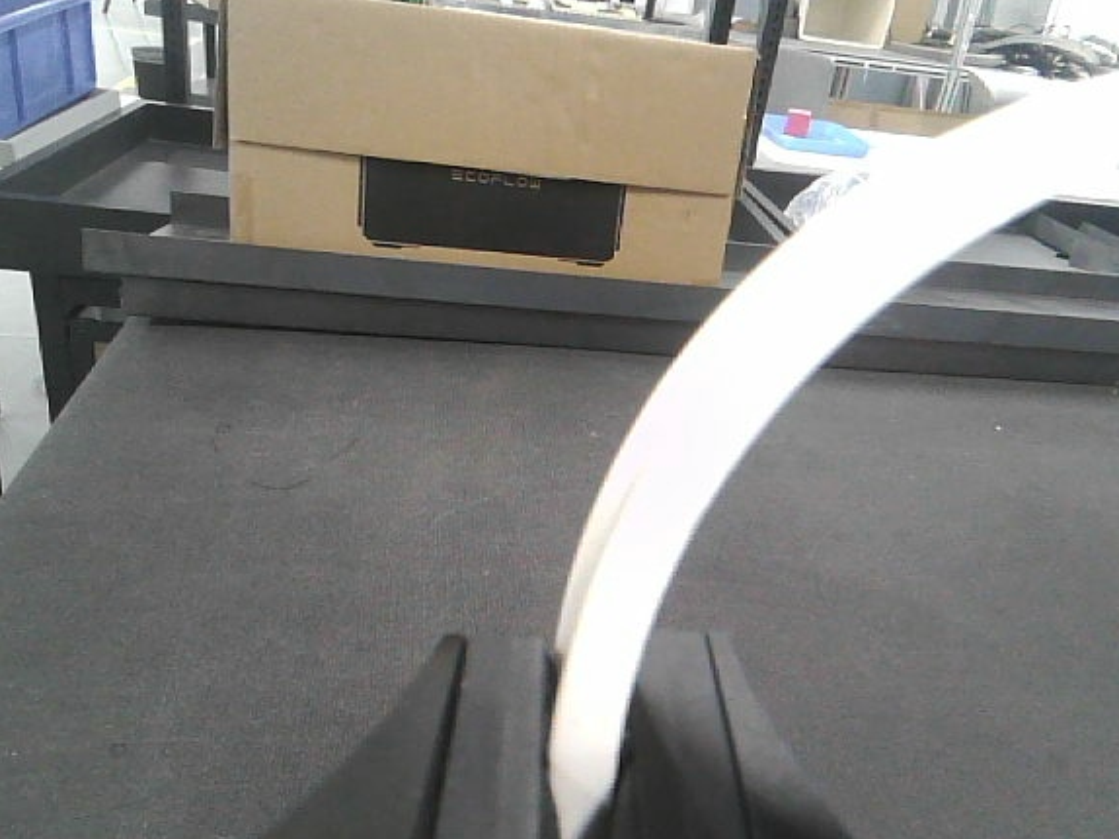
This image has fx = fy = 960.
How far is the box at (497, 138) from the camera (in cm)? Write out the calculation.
Physical size ≈ 44.4 cm
Edges: (230, 113), (738, 162)
Apparent size = sqrt((738 - 230)^2 + (162 - 113)^2) = 510 px
Depth = focal length * physical size / apparent size = 960 * 44.4 / 510 = 83.6 cm
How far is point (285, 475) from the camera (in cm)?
67.6
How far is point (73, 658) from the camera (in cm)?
50.6
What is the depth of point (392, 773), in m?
0.08
